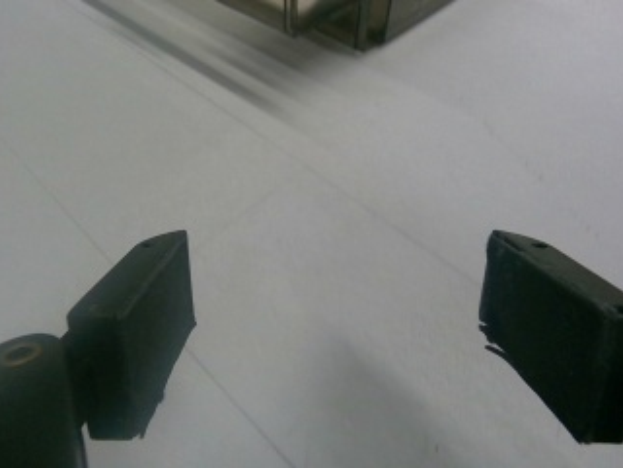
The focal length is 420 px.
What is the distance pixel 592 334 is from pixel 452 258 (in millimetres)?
101

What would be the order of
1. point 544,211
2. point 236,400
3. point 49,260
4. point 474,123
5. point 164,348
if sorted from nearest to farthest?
point 164,348 < point 236,400 < point 49,260 < point 544,211 < point 474,123

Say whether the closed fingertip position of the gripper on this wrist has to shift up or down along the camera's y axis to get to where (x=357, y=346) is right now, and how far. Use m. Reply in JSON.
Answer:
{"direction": "down", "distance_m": 0.031}

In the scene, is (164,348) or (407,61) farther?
(407,61)

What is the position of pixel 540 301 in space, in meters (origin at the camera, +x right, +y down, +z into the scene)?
(0.044, 0.013, 0.082)

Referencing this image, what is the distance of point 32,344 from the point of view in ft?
0.21

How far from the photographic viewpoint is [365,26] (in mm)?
238

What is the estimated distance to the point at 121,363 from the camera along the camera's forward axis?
0.218 feet

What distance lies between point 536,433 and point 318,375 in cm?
7.1

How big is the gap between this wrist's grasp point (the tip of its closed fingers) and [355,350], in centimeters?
4.8

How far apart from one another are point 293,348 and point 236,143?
4.16 inches

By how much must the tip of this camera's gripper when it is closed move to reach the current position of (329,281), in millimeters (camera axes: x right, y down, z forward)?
(2, 10, 50)

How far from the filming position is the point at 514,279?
0.09m

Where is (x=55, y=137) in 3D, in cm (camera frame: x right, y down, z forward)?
(-12.8, -4.8, 20.5)

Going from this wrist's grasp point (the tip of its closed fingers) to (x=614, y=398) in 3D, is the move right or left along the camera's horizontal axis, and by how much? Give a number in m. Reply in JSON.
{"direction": "right", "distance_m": 0.045}

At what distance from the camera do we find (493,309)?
3.83 inches

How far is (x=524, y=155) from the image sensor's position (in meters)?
0.21

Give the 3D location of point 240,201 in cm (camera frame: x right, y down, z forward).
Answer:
(-3.1, -1.4, 18.3)

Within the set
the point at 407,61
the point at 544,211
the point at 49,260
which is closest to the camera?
the point at 49,260

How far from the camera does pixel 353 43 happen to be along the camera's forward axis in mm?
252

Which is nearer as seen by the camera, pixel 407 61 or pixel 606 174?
pixel 606 174

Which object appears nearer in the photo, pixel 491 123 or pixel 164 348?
pixel 164 348

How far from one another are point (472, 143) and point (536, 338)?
0.15 meters

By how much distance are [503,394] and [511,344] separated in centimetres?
6.1

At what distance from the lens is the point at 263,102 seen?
224 millimetres

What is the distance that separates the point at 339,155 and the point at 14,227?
14.6 centimetres

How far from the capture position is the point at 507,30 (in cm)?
27.3
